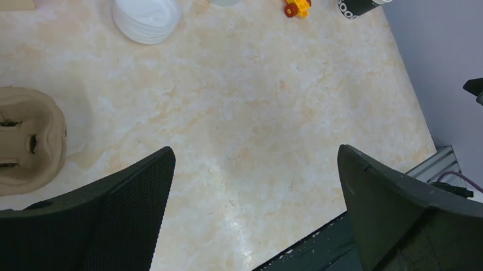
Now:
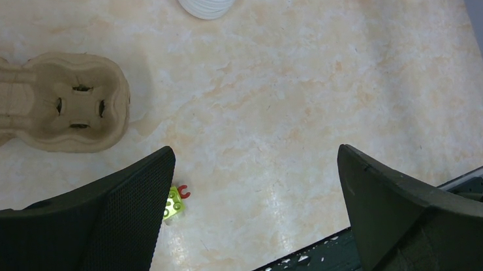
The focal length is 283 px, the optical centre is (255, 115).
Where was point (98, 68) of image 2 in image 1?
[28, 101]
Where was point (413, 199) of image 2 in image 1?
on the gripper
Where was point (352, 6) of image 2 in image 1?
[291, 28]
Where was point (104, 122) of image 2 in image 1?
[36, 159]
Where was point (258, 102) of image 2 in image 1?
[205, 124]
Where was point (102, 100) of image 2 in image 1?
[33, 135]
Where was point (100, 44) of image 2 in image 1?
[30, 73]
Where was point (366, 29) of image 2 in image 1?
[305, 49]
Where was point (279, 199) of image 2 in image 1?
[233, 219]
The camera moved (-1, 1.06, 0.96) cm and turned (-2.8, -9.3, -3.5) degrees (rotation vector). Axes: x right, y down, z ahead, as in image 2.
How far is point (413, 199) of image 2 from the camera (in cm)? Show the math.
Same point in image 1: it moves with the camera, so can't triangulate
Depth ≈ 7.8 cm
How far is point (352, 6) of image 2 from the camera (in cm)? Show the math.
Same point in image 1: (291, 28)
Lens distortion: small
Without the rotation = (291, 28) rotated by (2.8, 9.3, 3.5) degrees = (346, 13)
Shift in y = 13 - 6 = 7 px, too small to triangulate
Depth ≈ 55.8 cm
